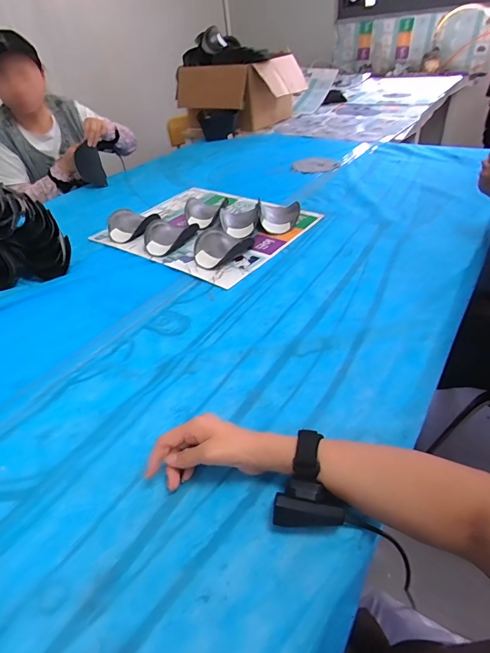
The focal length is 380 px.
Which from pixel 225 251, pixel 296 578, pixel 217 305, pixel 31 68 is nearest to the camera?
pixel 296 578

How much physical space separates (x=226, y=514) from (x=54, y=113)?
1.625 metres

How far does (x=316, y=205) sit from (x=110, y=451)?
908 millimetres

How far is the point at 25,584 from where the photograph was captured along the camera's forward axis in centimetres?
38.6

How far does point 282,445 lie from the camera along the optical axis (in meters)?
0.424

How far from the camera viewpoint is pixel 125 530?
1.361ft

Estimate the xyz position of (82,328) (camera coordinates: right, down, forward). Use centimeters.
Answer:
(-29.8, 0.3, 70.5)

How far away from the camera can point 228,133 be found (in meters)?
1.841

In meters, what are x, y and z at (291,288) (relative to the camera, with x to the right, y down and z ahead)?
(0.092, -0.075, 0.757)

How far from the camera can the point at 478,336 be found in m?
0.965

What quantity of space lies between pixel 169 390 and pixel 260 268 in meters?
0.361

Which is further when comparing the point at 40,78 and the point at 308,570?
the point at 40,78

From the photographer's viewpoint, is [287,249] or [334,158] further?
[334,158]

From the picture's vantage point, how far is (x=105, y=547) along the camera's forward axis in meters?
0.404

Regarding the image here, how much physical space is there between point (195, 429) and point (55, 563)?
194 mm

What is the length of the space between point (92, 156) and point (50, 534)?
4.217 ft

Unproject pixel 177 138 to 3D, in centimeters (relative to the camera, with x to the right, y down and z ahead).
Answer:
(-44.2, -123.1, 252.2)

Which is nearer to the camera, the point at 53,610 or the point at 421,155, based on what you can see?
the point at 53,610

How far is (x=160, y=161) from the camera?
5.089ft

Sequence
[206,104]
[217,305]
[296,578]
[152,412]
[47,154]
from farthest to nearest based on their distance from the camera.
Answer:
[206,104] > [47,154] > [217,305] > [152,412] > [296,578]

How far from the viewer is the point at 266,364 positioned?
59.2 centimetres

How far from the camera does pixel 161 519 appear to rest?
41.7cm

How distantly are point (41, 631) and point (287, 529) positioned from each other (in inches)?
9.62
